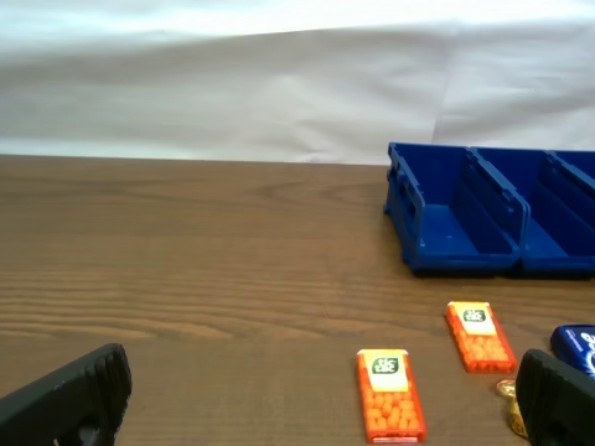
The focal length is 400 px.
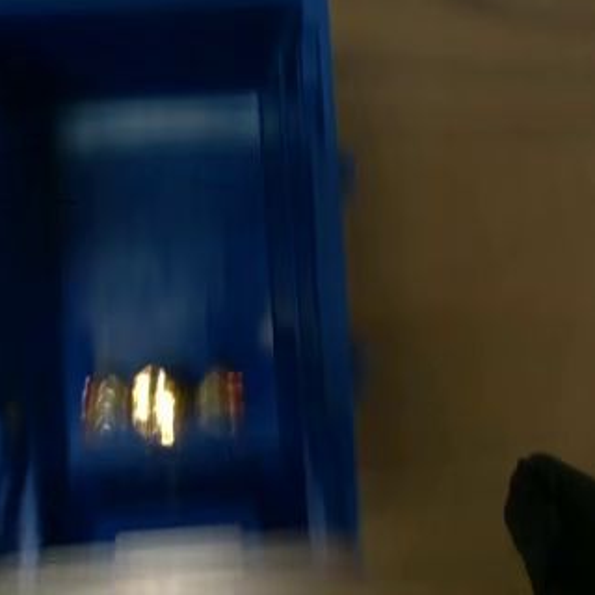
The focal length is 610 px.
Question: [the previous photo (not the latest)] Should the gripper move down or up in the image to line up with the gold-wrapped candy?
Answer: down

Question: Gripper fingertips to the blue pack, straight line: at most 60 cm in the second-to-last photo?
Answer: yep

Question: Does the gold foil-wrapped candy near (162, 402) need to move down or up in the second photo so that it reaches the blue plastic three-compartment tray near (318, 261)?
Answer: up

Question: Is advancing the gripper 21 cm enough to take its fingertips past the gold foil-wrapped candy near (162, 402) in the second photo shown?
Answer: yep

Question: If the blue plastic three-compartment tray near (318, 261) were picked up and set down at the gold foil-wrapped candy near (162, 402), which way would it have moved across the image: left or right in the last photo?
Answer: left

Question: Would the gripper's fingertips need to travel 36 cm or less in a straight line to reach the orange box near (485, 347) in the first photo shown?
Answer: yep

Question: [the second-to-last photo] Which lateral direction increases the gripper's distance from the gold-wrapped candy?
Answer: left

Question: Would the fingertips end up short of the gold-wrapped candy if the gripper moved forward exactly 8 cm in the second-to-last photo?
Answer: yep

